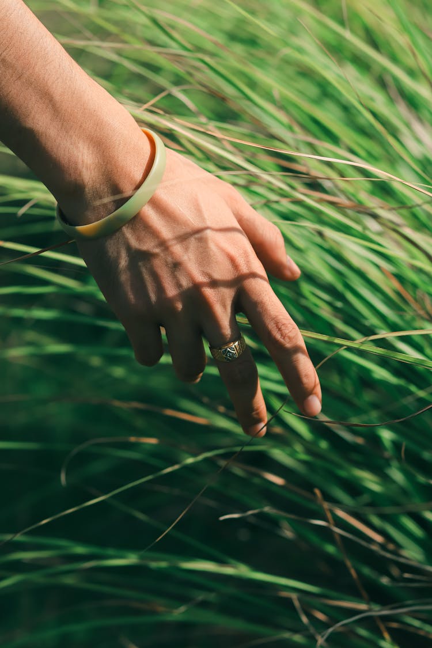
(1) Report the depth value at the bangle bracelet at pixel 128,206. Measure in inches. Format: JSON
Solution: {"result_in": 18}
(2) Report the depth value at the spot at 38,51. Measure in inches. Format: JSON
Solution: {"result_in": 18}
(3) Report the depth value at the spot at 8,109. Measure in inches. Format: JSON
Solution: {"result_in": 18}
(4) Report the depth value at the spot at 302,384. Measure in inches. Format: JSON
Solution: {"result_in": 19}
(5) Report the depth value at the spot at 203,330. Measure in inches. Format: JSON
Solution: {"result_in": 19}
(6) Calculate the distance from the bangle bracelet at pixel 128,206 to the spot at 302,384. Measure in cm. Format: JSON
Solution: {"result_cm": 13}
